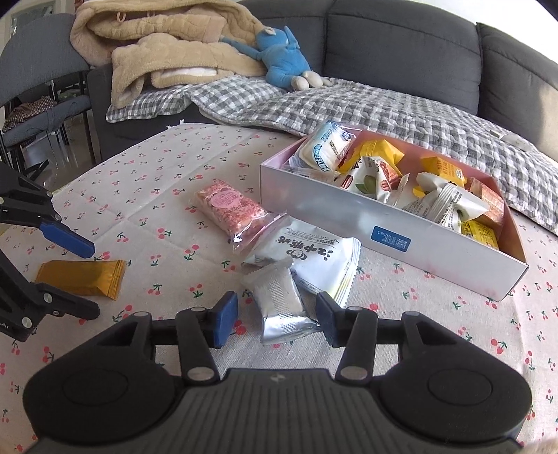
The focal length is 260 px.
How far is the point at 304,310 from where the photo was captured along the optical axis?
0.457ft

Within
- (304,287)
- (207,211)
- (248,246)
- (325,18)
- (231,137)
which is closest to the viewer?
(304,287)

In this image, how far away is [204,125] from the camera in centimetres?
48.0

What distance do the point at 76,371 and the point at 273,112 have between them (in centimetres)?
46.5

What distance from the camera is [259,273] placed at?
0.155m

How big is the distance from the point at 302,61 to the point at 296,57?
0.021 metres

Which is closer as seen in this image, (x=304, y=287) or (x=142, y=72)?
(x=304, y=287)

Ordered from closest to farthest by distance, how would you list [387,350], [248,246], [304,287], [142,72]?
[387,350] → [304,287] → [248,246] → [142,72]

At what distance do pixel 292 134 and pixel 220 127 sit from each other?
0.143 meters

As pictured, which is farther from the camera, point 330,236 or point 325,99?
point 325,99

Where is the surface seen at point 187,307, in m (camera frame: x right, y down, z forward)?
(-0.062, 0.049, 0.170)

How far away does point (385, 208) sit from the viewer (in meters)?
0.182

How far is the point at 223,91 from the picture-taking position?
0.507m

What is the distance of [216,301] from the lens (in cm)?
17.5

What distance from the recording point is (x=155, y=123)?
0.590 meters

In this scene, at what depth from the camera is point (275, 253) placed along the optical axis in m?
0.183

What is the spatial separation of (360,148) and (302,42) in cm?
77.9

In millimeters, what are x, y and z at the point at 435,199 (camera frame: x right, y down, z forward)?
(129, -30, 181)

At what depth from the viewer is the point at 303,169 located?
241 mm

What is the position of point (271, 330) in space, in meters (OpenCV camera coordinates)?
(-0.002, 0.050, 0.134)

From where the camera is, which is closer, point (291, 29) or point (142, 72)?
point (142, 72)

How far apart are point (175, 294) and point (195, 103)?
494mm

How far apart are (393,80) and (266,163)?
0.725 meters
